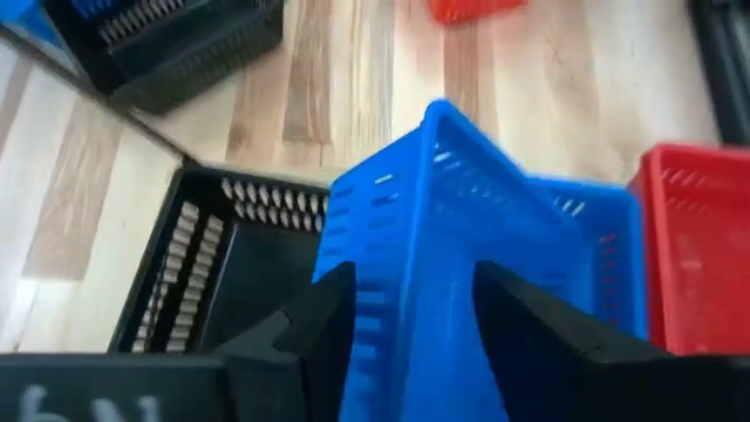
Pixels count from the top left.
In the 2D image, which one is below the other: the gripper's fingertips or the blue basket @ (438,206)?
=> the gripper's fingertips
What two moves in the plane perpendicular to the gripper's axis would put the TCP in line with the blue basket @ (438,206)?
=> right 0.013 m / up 0.005 m
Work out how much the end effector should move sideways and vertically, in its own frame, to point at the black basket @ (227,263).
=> left 0.104 m / down 0.056 m
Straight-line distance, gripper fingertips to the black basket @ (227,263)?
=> 0.162 m
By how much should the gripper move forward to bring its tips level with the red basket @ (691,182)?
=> 0.101 m
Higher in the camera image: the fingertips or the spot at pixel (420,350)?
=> the fingertips
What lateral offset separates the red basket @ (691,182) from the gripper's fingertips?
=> right 0.160 m
